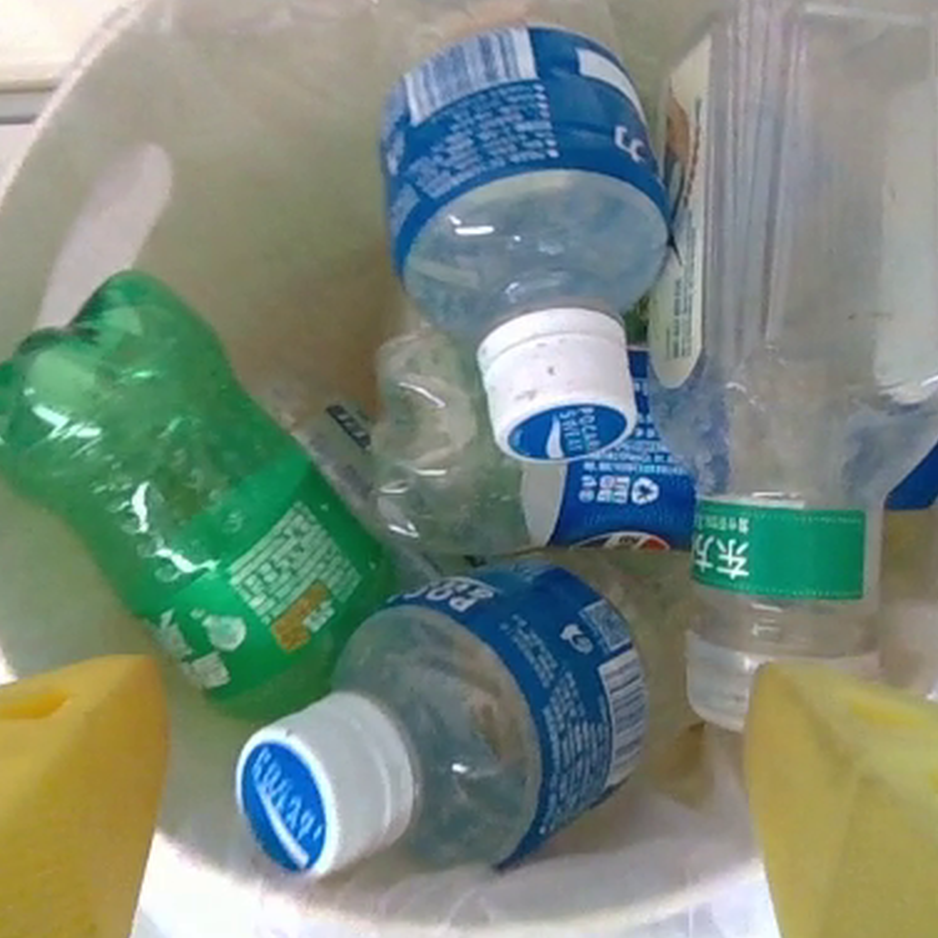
Question: Going to the green bottle @ <165, 481> and then back again, does the gripper move leftward first, in the camera's view?
Answer: yes

Question: If something is placed just left of the green bottle @ <165, 481> in the picture, is it on the side of the green bottle @ <165, 481> that faces the blue-labelled bottle @ <513, 195>?
Answer: no

